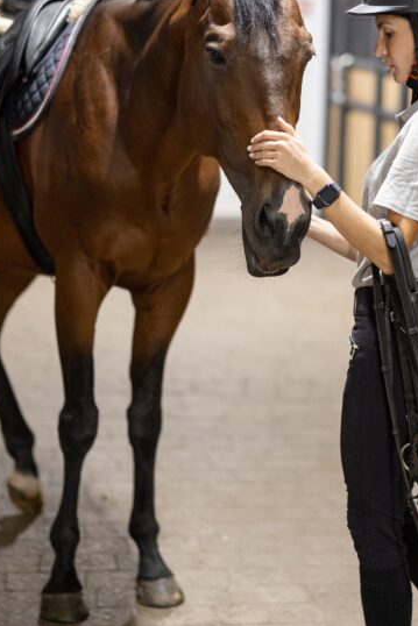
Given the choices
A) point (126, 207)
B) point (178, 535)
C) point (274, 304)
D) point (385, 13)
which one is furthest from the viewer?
point (274, 304)

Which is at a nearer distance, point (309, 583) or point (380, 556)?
point (380, 556)

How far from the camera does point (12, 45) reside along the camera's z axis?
11.0 ft

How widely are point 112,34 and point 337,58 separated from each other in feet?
22.2

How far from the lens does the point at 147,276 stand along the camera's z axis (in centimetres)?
312

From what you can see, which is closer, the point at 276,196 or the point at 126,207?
the point at 276,196

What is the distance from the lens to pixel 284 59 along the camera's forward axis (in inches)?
91.6

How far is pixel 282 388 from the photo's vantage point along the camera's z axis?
5.28m

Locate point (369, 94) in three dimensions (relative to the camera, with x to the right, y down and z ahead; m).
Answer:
(1.04, -1.41, 8.59)

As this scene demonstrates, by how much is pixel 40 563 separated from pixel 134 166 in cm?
111

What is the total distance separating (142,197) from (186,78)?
0.40 meters

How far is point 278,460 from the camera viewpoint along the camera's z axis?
436 centimetres

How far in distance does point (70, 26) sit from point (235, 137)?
0.99 metres

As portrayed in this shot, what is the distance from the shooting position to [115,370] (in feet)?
17.8

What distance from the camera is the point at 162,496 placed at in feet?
13.1

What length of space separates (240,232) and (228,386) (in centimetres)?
291

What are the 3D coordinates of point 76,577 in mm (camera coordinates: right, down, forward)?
(-305, 610, 3141)

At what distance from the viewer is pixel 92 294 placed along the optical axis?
121 inches

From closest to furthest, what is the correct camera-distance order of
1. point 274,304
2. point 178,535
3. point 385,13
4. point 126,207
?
1. point 385,13
2. point 126,207
3. point 178,535
4. point 274,304

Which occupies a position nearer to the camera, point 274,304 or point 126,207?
point 126,207

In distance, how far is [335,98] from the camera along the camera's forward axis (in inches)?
377

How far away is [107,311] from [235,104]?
14.1 feet

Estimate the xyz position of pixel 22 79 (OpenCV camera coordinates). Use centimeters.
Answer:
(-45, -56, 325)
